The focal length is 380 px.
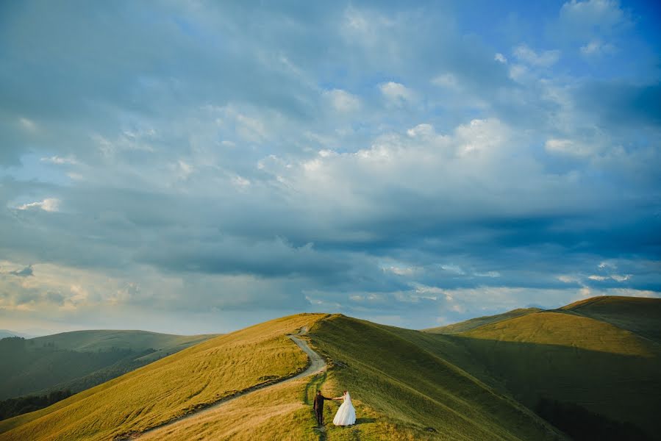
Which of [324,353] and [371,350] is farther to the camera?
[371,350]

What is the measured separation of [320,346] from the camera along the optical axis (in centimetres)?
6406

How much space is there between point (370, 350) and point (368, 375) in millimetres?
24123

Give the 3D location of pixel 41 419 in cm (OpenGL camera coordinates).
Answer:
(-4907, -3378, -6431)

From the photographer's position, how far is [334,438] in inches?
1053

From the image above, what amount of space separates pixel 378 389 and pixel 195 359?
1375 inches

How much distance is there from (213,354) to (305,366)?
2269cm

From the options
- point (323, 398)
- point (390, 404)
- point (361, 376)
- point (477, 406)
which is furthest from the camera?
point (477, 406)

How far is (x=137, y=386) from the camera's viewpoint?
200 ft

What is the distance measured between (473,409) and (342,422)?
151ft

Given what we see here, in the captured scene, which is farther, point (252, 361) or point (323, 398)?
point (252, 361)

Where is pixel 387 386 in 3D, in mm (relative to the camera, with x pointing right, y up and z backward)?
(7695, -22248, -50812)

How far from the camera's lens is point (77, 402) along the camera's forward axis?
6662 cm

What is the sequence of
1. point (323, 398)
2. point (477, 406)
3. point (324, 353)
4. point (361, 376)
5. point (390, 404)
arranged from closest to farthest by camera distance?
point (323, 398)
point (390, 404)
point (361, 376)
point (324, 353)
point (477, 406)

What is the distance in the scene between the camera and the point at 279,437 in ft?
90.6

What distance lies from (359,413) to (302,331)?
48.1 metres

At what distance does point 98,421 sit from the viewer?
5012cm

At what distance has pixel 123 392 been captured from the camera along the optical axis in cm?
5975

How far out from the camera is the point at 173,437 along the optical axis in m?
34.7

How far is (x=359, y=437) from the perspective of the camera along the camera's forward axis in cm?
2680

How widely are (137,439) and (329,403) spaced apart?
21.6 meters

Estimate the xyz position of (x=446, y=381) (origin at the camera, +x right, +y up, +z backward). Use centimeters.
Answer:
(2287, -3163, -7456)

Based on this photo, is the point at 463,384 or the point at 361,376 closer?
the point at 361,376
